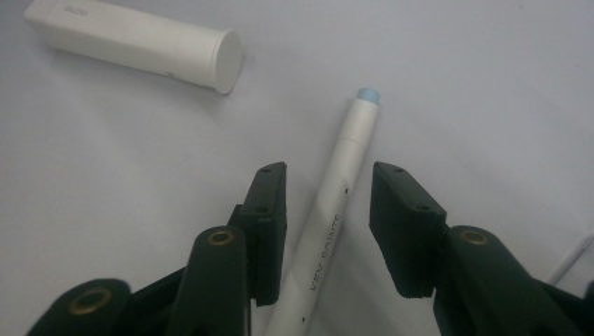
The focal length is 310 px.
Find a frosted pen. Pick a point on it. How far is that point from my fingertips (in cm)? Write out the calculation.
Where the fingertips would meet: at (321, 185), depth ≈ 11.2 cm
Frosted pen: at (301, 286), depth ≈ 10.8 cm
Ahead = object depth - fingertip depth = 10.8 - 11.2 = -0.4 cm
Right of the fingertips ≈ -0.7 cm
Down from the fingertips ≈ 3.6 cm
Total distance = sqrt(ahead^2 + right^2 + down^2) = sqrt((-0.4)^2 + (-0.7)^2 + 3.6^2) = 3.7 cm
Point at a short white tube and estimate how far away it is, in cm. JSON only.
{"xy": [191, 52], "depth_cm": 12.1}
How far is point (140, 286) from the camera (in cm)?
11.1
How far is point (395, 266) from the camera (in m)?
0.079
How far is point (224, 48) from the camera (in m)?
0.125
